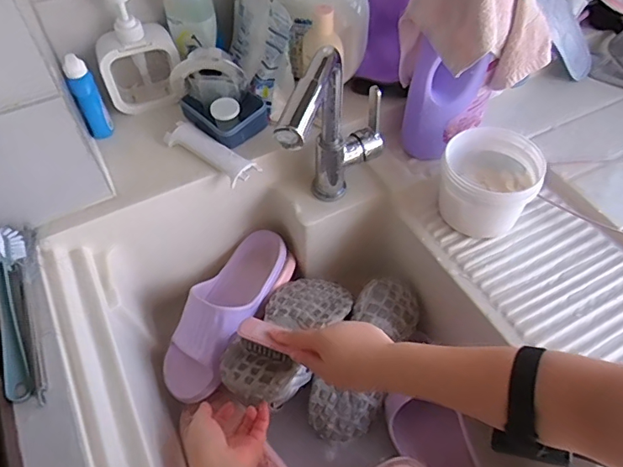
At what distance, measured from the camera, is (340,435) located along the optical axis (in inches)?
26.55

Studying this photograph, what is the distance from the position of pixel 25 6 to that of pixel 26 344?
0.419 m

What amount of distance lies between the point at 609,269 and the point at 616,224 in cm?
8.3

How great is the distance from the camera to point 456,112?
678mm

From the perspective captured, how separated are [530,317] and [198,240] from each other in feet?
1.538

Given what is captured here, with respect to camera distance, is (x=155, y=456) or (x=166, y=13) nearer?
(x=155, y=456)

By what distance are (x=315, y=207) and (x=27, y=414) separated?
43.0 centimetres

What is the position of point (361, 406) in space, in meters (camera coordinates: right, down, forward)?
(0.069, 0.237, 0.677)

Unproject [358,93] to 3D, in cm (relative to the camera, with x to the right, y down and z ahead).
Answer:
(7.3, -21.6, 76.0)

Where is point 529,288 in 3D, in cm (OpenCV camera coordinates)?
(28.1, 7.1, 63.6)

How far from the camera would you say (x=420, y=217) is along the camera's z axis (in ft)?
2.325

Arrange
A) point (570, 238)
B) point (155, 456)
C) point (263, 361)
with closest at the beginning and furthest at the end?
point (155, 456) < point (263, 361) < point (570, 238)

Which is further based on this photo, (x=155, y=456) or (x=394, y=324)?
(x=394, y=324)

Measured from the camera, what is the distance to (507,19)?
1.892ft

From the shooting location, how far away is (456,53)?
56.8cm

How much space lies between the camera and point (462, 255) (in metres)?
0.667

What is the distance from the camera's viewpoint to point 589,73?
86.6cm

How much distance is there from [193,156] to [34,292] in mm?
265

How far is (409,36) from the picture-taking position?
639mm

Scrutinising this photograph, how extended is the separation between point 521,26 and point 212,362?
0.573 meters

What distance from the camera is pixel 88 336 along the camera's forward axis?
0.562 m

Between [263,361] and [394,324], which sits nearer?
[263,361]

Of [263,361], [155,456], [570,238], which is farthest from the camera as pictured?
[570,238]
